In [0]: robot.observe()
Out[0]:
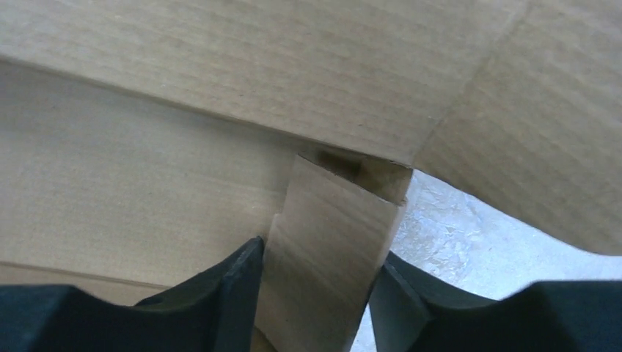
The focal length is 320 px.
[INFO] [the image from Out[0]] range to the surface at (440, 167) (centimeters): 9.2
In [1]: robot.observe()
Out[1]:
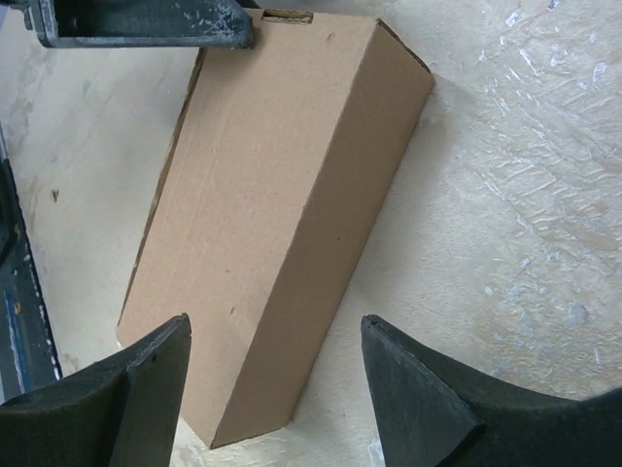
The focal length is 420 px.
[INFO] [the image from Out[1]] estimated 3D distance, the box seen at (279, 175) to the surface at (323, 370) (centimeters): 9.8
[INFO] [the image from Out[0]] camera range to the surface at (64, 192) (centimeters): 13.6
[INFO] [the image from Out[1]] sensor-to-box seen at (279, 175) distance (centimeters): 16.7
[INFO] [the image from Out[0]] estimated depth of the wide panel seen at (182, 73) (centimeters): 7.9
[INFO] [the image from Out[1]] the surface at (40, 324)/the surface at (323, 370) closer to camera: surface at (323, 370)
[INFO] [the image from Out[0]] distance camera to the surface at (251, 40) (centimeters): 7.6
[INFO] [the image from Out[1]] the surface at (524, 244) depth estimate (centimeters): 16.0
